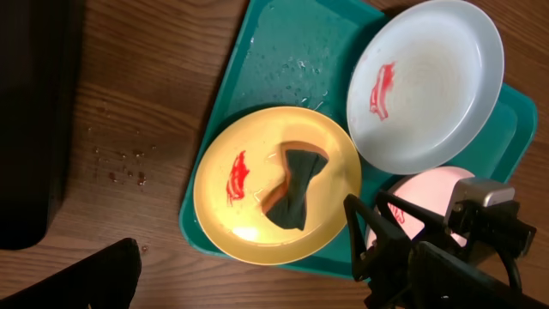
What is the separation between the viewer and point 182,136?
0.922 feet

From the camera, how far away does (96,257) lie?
76 mm

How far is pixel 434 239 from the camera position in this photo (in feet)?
0.789

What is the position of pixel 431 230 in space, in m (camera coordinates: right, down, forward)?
(0.143, 0.068, 0.252)

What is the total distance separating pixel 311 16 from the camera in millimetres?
274

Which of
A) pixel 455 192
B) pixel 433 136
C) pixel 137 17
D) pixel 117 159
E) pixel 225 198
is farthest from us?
pixel 433 136

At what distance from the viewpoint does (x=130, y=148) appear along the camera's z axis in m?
0.273

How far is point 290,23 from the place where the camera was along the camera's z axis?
0.892ft

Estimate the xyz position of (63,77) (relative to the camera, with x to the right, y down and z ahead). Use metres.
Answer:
(-0.165, -0.061, 0.215)

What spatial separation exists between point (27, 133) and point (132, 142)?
0.276 ft

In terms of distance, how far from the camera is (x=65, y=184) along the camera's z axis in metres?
0.269

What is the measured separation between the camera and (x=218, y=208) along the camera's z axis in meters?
0.308

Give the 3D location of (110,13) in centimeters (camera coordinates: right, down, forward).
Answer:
(-14.1, -12.2, 23.6)

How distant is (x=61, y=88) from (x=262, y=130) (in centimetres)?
17.4

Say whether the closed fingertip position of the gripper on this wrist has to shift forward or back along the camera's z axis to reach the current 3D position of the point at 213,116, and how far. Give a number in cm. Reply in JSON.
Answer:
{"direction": "forward", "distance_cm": 17.5}

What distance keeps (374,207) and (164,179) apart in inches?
10.26

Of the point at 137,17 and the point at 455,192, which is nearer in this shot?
the point at 455,192

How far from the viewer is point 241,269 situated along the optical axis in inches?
13.80

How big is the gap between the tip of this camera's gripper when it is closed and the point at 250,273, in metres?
0.287

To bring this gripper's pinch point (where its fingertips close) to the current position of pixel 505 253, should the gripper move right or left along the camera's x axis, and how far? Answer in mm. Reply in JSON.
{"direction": "right", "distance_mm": 156}

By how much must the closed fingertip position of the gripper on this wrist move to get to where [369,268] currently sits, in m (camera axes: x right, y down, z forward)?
(0.083, 0.064, 0.145)

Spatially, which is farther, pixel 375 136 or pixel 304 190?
pixel 375 136

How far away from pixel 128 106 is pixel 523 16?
46.0 cm

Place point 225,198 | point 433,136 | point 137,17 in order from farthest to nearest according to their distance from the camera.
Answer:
point 433,136 > point 225,198 > point 137,17

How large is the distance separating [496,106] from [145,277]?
489mm

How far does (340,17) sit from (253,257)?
277 mm

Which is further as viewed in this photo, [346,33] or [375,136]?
[375,136]
